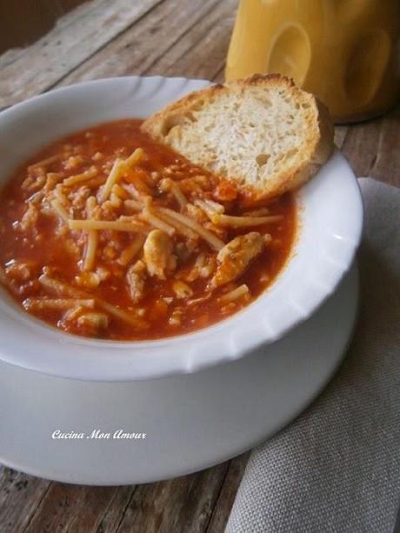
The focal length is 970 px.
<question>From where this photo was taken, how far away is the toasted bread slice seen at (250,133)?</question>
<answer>About 571 millimetres.</answer>
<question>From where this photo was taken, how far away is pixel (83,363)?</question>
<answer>About 447 millimetres.</answer>
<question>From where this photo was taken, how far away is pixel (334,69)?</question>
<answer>About 640 millimetres.</answer>
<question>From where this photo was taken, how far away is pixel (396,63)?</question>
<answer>About 659 millimetres.</answer>
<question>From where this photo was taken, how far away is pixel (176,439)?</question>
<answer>About 466 millimetres.</answer>
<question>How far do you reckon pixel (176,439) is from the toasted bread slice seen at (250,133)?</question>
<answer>Approximately 196 millimetres.</answer>
